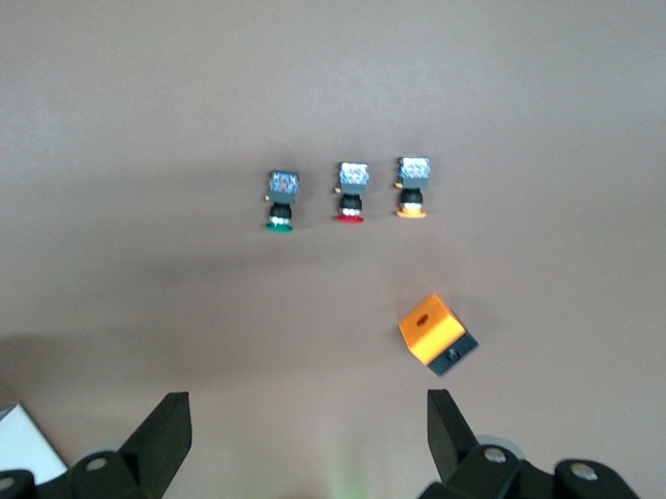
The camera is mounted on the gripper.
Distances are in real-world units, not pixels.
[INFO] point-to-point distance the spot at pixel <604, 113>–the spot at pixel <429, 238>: 10.9 inches
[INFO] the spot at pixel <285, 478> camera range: 26.7 inches
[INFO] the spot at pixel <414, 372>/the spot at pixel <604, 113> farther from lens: The spot at pixel <414, 372>
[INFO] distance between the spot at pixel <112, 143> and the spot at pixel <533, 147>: 21.5 inches
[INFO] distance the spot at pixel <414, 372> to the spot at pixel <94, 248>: 19.6 inches
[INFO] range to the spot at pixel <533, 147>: 20.9 inches
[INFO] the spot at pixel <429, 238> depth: 22.2 inches
